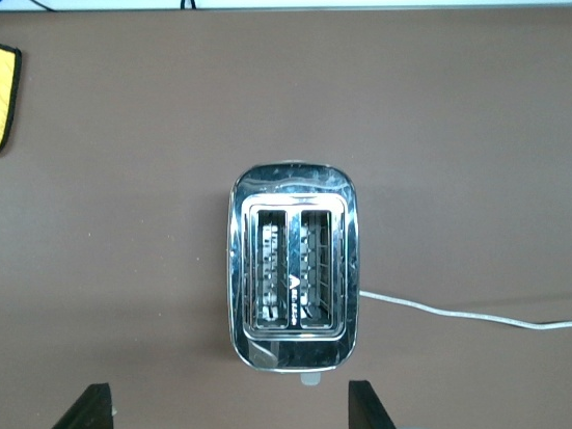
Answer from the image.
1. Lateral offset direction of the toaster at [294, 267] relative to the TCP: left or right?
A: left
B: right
B
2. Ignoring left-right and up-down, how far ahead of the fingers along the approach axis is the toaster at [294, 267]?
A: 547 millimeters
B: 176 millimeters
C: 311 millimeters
C
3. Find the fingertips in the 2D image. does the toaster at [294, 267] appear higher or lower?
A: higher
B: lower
A
